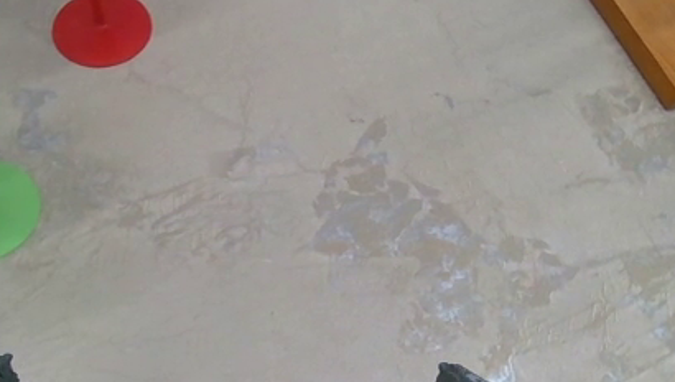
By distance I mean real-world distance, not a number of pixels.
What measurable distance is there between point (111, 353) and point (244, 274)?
3.77 inches

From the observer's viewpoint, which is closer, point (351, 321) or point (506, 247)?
point (351, 321)

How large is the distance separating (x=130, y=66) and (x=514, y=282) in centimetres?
30.9

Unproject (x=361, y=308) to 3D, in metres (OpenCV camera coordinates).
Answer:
(0.014, 0.074, 0.442)

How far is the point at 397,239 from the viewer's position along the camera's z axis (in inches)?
18.54

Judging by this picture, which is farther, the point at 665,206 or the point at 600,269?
the point at 665,206

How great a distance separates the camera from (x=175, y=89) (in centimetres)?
51.0

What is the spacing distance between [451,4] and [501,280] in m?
0.24

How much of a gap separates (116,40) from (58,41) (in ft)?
0.14

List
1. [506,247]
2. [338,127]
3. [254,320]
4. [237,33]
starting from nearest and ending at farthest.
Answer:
1. [254,320]
2. [506,247]
3. [338,127]
4. [237,33]

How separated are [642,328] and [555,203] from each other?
0.10 meters

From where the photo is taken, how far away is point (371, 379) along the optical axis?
0.42 meters

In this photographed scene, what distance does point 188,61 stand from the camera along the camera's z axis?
52.5 centimetres

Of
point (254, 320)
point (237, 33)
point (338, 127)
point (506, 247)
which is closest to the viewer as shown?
point (254, 320)

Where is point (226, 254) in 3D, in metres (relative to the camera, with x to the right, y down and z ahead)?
(-0.072, 0.041, 0.449)

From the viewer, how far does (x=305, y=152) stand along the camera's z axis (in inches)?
19.55

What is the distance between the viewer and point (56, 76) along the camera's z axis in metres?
0.50

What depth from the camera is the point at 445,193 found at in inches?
19.45

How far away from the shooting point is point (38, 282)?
1.383 ft

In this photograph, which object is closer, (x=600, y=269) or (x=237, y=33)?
(x=600, y=269)

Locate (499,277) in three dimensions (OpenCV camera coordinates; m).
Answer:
(0.104, 0.057, 0.467)

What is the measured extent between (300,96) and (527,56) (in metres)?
0.18

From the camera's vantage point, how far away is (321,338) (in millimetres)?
429
